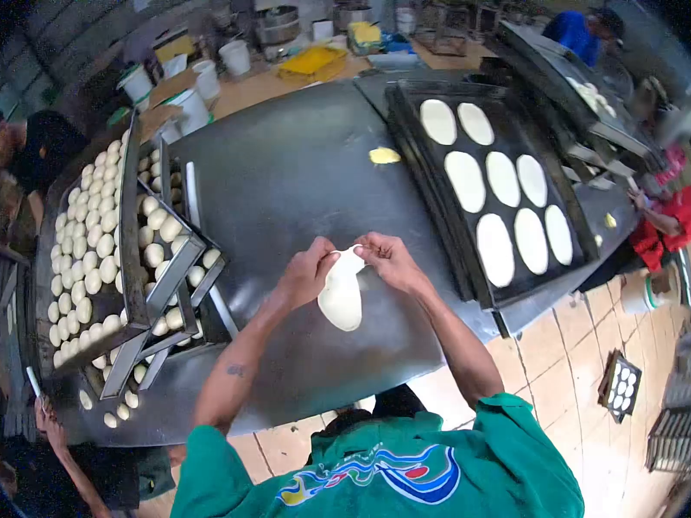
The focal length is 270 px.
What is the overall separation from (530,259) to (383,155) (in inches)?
18.38

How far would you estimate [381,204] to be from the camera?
2.135ft

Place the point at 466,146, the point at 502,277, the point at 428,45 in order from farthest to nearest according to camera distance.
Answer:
the point at 428,45 → the point at 466,146 → the point at 502,277

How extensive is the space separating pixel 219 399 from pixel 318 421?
1.076 meters

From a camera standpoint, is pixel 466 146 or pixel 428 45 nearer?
pixel 466 146

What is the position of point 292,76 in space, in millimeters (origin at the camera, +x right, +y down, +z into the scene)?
(-460, -1609, 1900)

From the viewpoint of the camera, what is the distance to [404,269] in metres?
0.415

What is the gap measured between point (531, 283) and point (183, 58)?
9.837 ft

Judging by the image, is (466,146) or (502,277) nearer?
(502,277)

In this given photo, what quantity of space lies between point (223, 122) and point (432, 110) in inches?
29.58

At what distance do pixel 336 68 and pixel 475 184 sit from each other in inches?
81.75

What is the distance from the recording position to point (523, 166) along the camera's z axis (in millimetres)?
578

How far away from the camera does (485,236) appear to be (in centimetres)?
52.4

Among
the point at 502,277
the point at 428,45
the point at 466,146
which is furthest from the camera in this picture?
the point at 428,45

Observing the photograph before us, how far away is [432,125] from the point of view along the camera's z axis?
595 mm

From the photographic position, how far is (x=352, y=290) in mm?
565

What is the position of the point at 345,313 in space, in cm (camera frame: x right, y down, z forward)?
(0.1, 11.4, 55.0)

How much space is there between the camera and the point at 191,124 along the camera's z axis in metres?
1.195

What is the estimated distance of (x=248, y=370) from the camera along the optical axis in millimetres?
350

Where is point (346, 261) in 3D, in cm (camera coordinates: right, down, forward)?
(0.2, 0.6, 58.7)

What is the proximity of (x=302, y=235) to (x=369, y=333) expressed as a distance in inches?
10.91

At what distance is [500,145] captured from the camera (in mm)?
595
